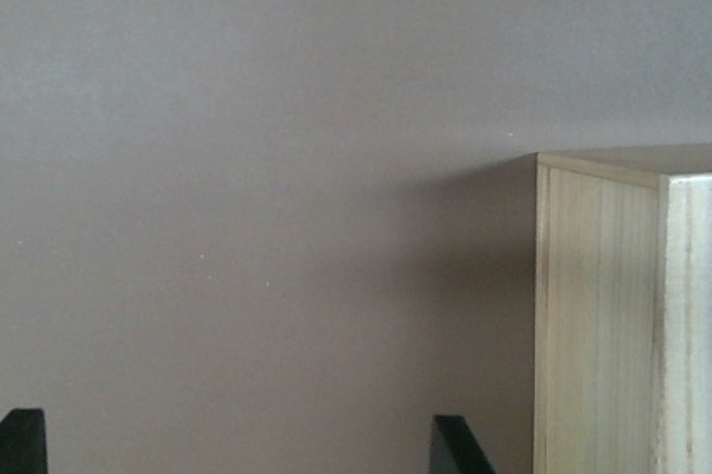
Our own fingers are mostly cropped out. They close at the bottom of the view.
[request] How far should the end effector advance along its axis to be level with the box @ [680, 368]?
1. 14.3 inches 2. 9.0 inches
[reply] 2
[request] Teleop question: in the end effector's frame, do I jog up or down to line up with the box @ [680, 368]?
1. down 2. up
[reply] 1
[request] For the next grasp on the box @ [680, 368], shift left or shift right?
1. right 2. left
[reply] 1
